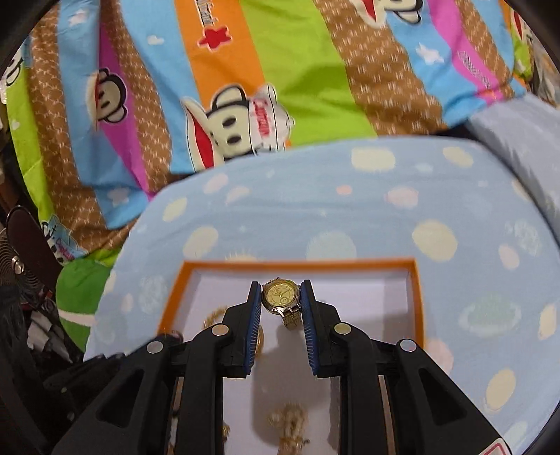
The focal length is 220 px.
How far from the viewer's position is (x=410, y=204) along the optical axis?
199mm

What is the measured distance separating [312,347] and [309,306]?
2.4 centimetres

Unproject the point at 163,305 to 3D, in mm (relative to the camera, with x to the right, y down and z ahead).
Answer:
(-135, 79, 214)

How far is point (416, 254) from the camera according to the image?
0.541ft

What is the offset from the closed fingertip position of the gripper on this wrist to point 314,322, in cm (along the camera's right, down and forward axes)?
(1.3, 0.0, -4.3)

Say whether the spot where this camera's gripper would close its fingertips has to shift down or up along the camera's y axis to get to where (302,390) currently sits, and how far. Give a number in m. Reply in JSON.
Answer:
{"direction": "down", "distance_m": 0.076}

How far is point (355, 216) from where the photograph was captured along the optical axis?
0.694 feet

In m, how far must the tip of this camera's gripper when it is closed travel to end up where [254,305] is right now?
0.035

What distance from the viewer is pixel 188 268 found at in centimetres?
20.5

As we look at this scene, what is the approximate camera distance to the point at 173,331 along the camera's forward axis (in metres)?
0.175

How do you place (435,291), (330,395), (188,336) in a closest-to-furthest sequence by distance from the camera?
(330,395) < (435,291) < (188,336)

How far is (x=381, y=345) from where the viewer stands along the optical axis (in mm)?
70

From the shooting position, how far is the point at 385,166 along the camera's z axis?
0.805ft

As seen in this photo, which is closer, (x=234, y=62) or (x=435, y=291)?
(x=435, y=291)

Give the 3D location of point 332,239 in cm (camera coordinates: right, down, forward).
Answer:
(4.9, 0.3, 20.2)

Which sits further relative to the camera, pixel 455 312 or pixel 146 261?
pixel 146 261

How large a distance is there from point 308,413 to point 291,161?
0.304 meters

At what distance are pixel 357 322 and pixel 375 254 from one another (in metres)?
0.063

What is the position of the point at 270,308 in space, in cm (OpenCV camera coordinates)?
(-0.6, 4.0, 11.5)

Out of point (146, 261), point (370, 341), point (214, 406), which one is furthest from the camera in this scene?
point (146, 261)

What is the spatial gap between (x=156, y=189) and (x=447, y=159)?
585mm

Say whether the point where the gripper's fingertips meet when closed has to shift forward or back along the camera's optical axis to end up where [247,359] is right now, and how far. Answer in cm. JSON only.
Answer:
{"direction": "back", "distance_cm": 6.1}

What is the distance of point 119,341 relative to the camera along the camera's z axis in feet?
0.648

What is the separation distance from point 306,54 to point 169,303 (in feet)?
1.429

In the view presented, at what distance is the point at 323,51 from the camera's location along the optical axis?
0.283 m

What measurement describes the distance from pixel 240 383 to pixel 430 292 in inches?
6.66

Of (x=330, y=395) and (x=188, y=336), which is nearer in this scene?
(x=330, y=395)
